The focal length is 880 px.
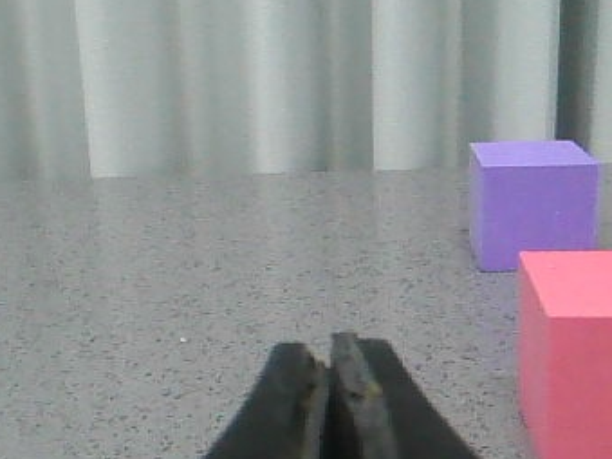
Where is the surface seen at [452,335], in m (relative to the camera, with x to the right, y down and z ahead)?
(0.068, 0.049, 0.409)

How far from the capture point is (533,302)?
0.307m

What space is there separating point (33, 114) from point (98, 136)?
0.220ft

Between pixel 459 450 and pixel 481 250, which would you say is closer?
pixel 459 450

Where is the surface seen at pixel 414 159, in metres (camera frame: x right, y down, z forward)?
(0.088, -0.057, 0.716)

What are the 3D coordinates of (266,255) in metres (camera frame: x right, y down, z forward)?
(-0.023, 0.015, 0.523)

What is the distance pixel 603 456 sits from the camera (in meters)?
0.291

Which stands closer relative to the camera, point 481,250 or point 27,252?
point 481,250

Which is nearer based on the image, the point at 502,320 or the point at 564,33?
the point at 502,320

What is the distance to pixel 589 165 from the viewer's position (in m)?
0.463

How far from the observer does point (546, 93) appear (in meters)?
0.691

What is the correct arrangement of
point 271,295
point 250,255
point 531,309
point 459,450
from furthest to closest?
point 250,255 > point 271,295 > point 531,309 > point 459,450

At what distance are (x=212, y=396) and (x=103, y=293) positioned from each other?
0.138m

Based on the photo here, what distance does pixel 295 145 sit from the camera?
0.718 m

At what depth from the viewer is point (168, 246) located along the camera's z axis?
55.0cm

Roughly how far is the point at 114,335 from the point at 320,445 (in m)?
0.336

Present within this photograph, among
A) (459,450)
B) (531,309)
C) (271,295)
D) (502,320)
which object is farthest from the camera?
(271,295)

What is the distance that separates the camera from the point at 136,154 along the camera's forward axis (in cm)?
72.7

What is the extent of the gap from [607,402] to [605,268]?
5.1 centimetres

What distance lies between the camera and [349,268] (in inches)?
19.58

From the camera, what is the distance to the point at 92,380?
1.257 feet

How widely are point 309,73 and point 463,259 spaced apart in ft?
0.866
